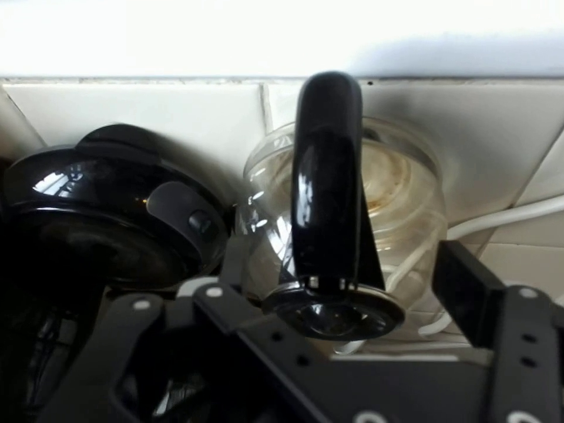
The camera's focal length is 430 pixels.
* **depth of pixel <186, 255>:** 29.5 centimeters
* **pixel <321, 62> depth (from camera):** 20.9 centimeters
* **farther from camera (pixel <187, 134> vs pixel <283, 185>):** pixel <187, 134>
* **camera depth of pixel <463, 210>:** 29.8 centimeters
* **range pixel <186, 255> to pixel <71, 26>:** 15.5 centimeters
* **pixel <318, 299> distance to camera:** 19.2 centimeters
* **camera range to pixel <71, 26>:** 20.5 centimeters
